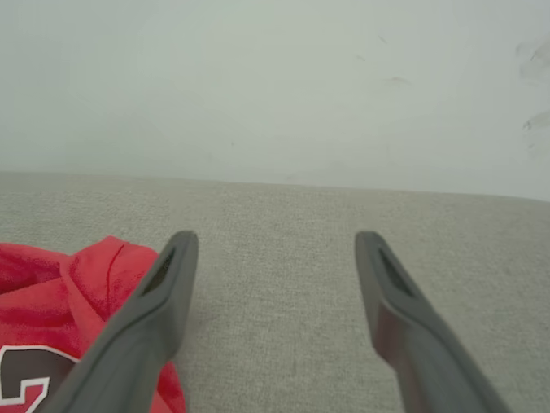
> What's nearer the camera in this picture, the surface at (230, 34) or the surface at (421, 276)? Answer in a sentence.
It looks like the surface at (421, 276) is nearer.
> What's the distance to the pale wall at pixel (274, 53) from the camera position? Answer in a sentence.
It's roughly 54.2 centimeters from the lens.
> How far away from the viewer does the surface at (261, 340) sit? Answer in a sentence.
Its depth is about 24.2 centimeters.
> What's the depth of the surface at (121, 149) in this frame? Answer in a sentence.
The surface at (121, 149) sits about 63.6 centimeters away.
> Estimate depth: the surface at (289, 23). Answer in a sentence.
The camera is 52.2 centimeters from the surface at (289, 23).
> Where along the depth axis is the surface at (133, 375), counting from the camera? Tell me briefly.
Roughly 6.9 centimeters from the viewpoint.
> Let me know whether the surface at (280, 103) is farther from the camera than 40 centimeters.
Yes.
> how far away is the surface at (230, 34) from the surface at (261, 340)
Answer in a sentence.
The distance is about 43.0 centimeters.
